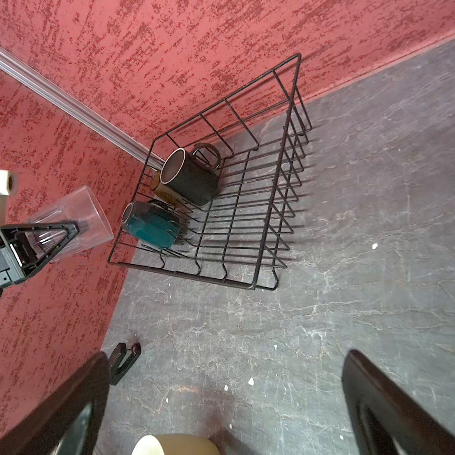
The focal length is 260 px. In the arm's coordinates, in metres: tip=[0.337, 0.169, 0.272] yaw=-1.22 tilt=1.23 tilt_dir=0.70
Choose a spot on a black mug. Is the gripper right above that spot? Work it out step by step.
Black mug: pixel (187, 176)
Spot straight below the gripper: (406, 402)
Gap right in the image ≈ -0.230 m
Gap up in the image ≈ 0.354 m
Image right, in the arm's axes = (cos(yaw), sin(yaw)) = (cos(-1.22), sin(-1.22)) = (0.344, -0.939)
Image up, in the arm's axes = (-sin(yaw), cos(yaw)) = (0.939, 0.344)
Move = gap right × image right + gap up × image up = -0.230 × (0.344, -0.939) + 0.354 × (0.939, 0.344) = (0.253, 0.338) m
Goal = tip + move = (0.337, 0.169) + (0.253, 0.338) = (0.590, 0.507) m
Length of the move = √(0.253² + 0.338²) = 0.422 m
Lined up (within 0.02 m)? 0.422 ≥ 0.02, so no
